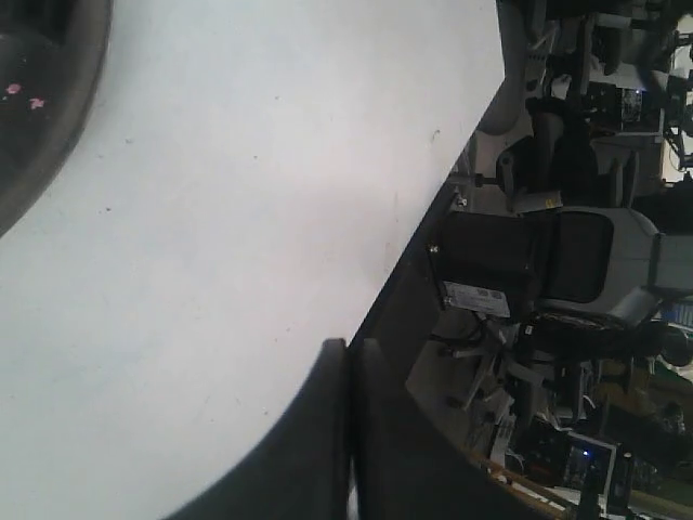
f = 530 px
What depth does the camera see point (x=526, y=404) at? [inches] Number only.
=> 127
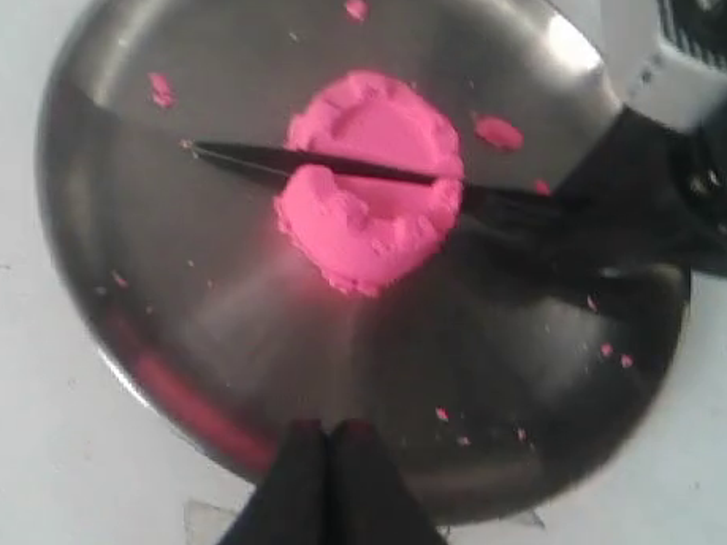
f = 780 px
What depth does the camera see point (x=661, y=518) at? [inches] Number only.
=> 12
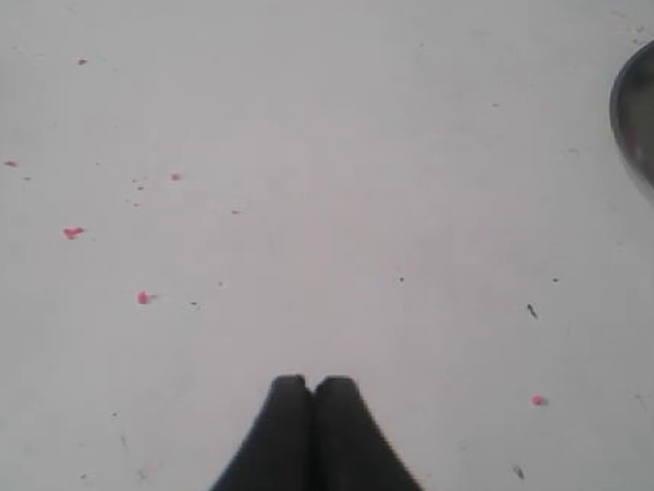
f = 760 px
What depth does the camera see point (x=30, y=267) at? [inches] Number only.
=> 13
